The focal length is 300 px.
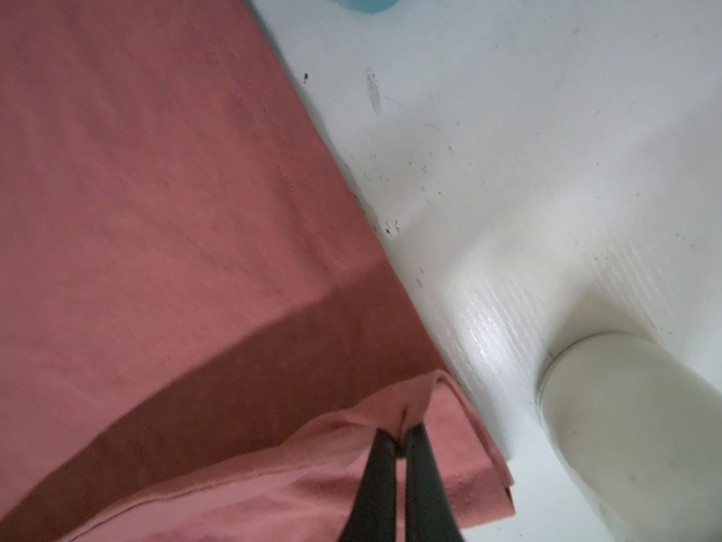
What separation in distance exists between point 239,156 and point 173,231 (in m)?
0.05

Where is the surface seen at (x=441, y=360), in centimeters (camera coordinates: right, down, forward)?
(4.0, 4.0, 14.3)

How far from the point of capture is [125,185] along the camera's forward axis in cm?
15.0

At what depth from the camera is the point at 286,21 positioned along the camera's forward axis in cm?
12.4

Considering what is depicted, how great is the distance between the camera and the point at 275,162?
0.14 metres

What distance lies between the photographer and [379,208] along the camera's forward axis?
134mm

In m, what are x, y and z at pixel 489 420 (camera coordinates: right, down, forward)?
(0.066, 0.070, 0.147)

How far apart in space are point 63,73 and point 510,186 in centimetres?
19.5

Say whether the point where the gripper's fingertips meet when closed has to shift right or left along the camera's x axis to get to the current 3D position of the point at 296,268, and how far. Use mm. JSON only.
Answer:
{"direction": "left", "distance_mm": 40}

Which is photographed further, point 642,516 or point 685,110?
point 685,110

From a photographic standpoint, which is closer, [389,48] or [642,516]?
[642,516]

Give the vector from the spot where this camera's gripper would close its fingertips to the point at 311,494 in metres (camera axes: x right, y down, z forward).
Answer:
(-0.036, 0.063, 0.073)

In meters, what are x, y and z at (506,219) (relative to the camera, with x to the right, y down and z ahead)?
(0.064, -0.021, 0.125)

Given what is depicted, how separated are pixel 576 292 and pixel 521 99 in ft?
0.27

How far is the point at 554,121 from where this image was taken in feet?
0.37

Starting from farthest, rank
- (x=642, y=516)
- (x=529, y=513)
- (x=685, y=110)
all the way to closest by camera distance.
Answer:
(x=529, y=513)
(x=685, y=110)
(x=642, y=516)

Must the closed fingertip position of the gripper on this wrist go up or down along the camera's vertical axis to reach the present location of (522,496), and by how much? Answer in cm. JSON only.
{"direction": "down", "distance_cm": 6.4}

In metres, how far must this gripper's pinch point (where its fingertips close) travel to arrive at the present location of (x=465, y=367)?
0.06

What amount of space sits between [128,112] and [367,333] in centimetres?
13.8

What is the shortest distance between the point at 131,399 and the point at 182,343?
44 mm

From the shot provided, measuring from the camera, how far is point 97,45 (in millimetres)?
139

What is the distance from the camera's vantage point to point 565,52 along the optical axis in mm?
108

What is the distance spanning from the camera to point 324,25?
4.80 inches

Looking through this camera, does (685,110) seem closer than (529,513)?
Yes

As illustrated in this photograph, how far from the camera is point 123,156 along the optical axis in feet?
0.48

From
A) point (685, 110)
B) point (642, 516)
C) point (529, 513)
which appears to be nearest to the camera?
point (642, 516)

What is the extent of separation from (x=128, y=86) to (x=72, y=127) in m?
0.03
